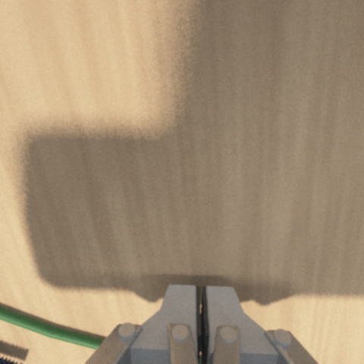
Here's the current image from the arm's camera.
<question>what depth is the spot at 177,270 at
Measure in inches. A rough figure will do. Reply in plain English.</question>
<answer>The distance from the camera to the spot at 177,270 is 4 in.</answer>
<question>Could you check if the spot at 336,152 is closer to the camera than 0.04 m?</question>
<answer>Nope.</answer>
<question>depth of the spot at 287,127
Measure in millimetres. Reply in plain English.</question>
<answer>From the viewpoint of this photo, the spot at 287,127 is 82 mm away.</answer>
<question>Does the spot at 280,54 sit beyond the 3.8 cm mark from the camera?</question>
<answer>Yep.</answer>
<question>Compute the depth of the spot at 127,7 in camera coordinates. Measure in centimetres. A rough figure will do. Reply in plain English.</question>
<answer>From where the picture was taken, the spot at 127,7 is about 7 cm away.</answer>
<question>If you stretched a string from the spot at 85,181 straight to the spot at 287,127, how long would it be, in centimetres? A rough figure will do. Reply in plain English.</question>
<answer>The spot at 85,181 and the spot at 287,127 are 7 cm apart.</answer>
